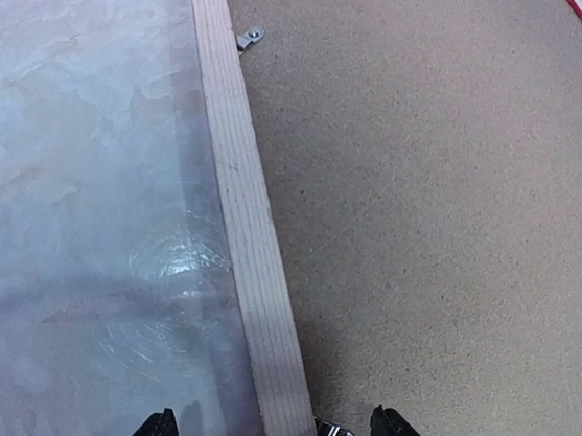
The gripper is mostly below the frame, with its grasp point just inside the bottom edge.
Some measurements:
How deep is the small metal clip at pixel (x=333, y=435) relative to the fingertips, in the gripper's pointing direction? The remaining forward travel before the fingers are even with the small metal clip at pixel (x=333, y=435) is 1.5 centimeters.
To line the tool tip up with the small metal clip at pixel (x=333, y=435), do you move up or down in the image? In the gripper's camera frame, the direction toward the small metal clip at pixel (x=333, y=435) is down.
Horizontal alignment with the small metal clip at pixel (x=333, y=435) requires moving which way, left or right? Relative to the end effector, the small metal clip at pixel (x=333, y=435) falls on the right.
